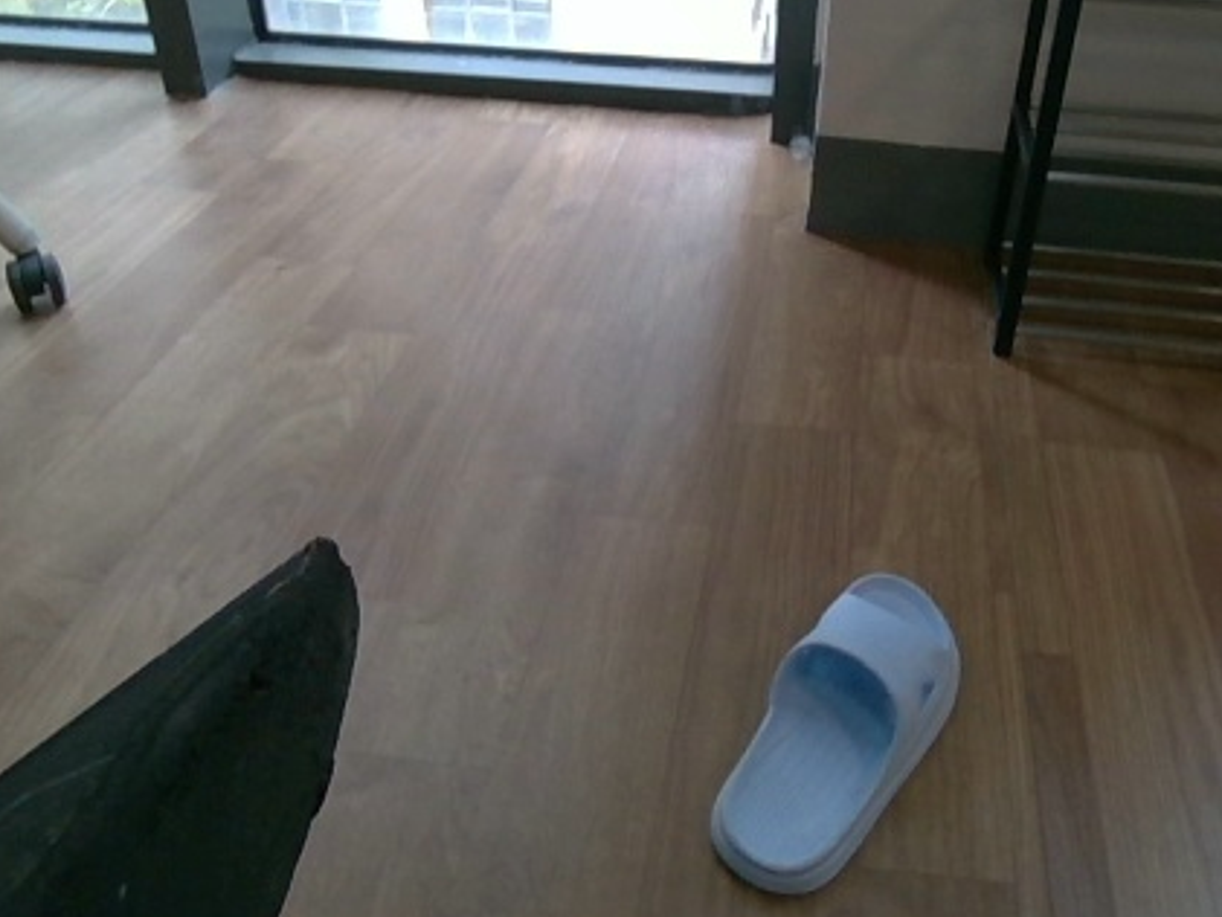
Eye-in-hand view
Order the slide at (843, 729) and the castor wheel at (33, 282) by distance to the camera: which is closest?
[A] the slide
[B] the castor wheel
A

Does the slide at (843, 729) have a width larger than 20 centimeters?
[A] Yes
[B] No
B

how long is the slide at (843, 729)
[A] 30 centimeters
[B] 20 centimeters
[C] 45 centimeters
B

